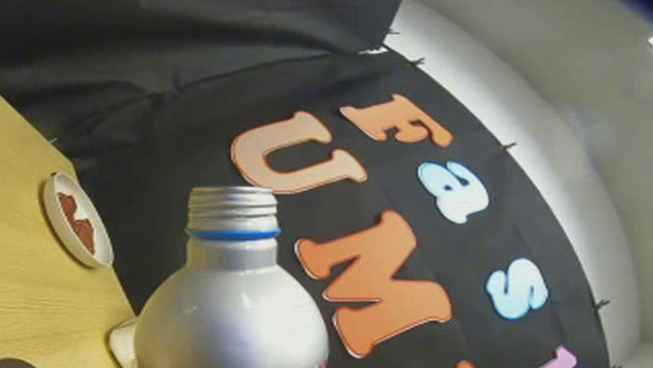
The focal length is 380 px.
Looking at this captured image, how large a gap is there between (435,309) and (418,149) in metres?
0.446

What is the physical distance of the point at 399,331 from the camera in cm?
75.0

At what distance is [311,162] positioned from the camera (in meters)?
0.881

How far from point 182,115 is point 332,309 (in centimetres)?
61.5

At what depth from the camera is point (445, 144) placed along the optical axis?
3.273 feet

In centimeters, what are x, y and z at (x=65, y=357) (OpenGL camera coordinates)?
(-24.1, -17.9, -25.6)

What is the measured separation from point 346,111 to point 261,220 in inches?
35.65

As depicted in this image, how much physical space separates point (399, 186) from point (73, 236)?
707mm

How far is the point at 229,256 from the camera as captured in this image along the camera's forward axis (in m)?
0.100

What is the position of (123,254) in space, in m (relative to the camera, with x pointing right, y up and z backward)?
(-0.416, -0.154, -0.685)

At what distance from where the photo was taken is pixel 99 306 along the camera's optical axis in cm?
42.2

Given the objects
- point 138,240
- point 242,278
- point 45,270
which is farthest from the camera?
point 138,240

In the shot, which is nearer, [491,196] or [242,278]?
[242,278]

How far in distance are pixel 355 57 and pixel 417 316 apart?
0.807 metres

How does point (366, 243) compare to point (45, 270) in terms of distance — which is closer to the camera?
point (45, 270)

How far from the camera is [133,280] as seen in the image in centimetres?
66.7

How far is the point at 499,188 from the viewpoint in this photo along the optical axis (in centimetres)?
96.9

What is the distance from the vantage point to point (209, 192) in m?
0.103

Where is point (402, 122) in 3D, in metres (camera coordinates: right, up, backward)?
(0.209, 0.195, -1.000)

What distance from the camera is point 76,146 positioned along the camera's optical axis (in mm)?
734

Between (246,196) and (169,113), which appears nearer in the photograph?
(246,196)

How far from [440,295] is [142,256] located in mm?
661

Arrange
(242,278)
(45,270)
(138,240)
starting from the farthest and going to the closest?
(138,240) > (45,270) > (242,278)
